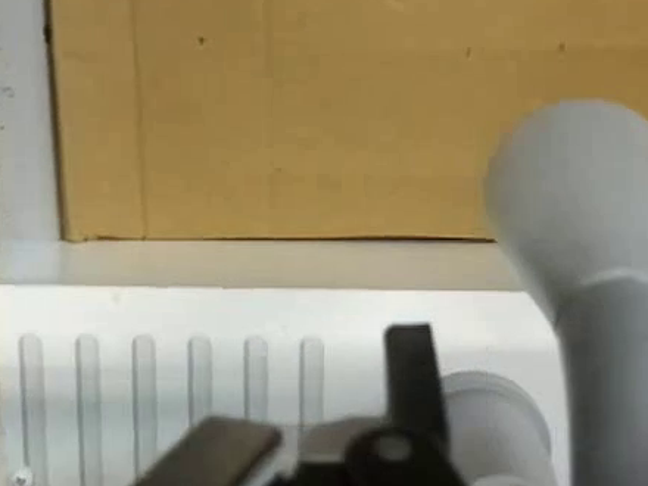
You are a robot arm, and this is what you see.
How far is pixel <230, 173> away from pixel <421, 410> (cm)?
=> Approximately 31.3 cm.
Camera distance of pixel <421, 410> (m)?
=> Approximately 0.134 m.
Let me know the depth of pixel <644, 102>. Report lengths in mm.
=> Approximately 428 mm.
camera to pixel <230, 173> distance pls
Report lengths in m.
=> Approximately 0.439 m.
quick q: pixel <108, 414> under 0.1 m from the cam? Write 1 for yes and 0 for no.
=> 0
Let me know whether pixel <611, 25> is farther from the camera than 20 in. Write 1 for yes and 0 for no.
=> 0
